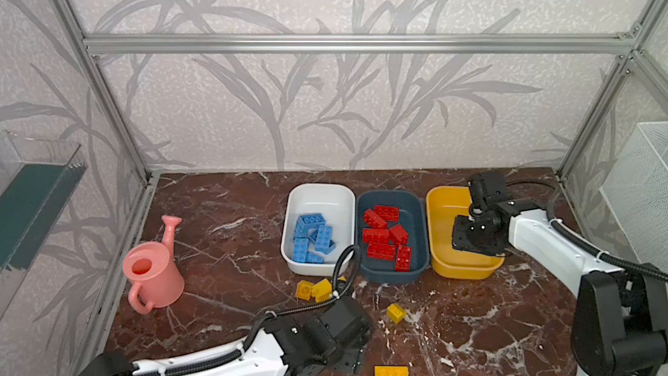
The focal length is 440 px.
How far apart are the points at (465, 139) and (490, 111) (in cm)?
10.3
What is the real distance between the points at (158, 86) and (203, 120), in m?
0.135
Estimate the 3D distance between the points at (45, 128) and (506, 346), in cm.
103.0
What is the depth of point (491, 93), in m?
1.090
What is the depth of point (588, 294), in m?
0.512
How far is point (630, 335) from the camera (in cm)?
51.6
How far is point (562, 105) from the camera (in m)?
1.116
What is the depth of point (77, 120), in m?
0.980
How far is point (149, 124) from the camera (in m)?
1.143
